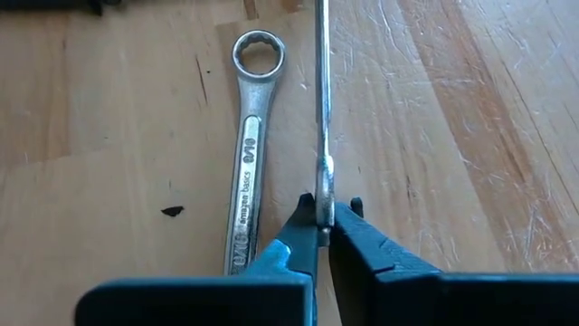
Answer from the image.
whats the distance gripper tips -> the shorter wrench at [249, 155]
Measure in mm. Return JSON.

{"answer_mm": 36}

